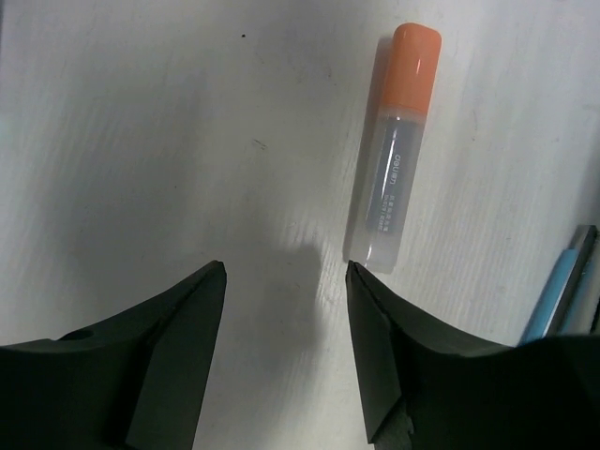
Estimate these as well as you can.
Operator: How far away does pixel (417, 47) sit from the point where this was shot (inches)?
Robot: 6.5 in
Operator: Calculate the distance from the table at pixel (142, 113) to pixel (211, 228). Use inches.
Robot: 2.3 in
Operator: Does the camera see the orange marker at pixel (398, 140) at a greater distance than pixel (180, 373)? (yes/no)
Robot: yes
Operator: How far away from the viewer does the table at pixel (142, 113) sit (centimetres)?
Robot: 16.0 cm
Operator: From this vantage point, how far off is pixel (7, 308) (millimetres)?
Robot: 151 mm
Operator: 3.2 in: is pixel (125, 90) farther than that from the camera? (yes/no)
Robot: yes
